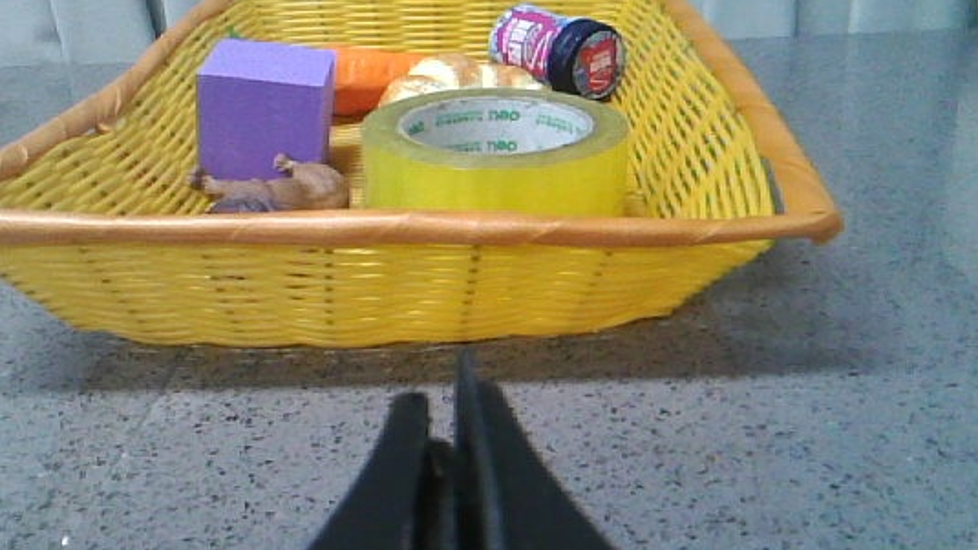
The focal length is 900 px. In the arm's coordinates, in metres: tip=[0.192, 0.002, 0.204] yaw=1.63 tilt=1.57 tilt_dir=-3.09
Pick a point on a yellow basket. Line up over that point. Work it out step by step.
Yellow basket: at (404, 276)
Where the gripper would land: below the image
Error right in the image ≈ -0.017 m
Error up in the image ≈ 0.167 m
Image right, in the arm's axes = (cos(yaw), sin(yaw)) = (cos(1.63), sin(1.63)) = (-0.059, 0.998)
Image up, in the arm's axes = (-sin(yaw), cos(yaw)) = (-0.998, -0.059)
Move = error right × image right + error up × image up = -0.017 × (-0.059, 0.998) + 0.167 × (-0.998, -0.059) = (-0.166, -0.027) m
Target = tip + move = (0.192, 0.002) + (-0.166, -0.027) = (0.026, -0.025) m
Length of the move = √((-0.166)² + (-0.027)²) = 0.168 m
Already lined up (within 0.02 m)? 0.168 ≥ 0.02, so no
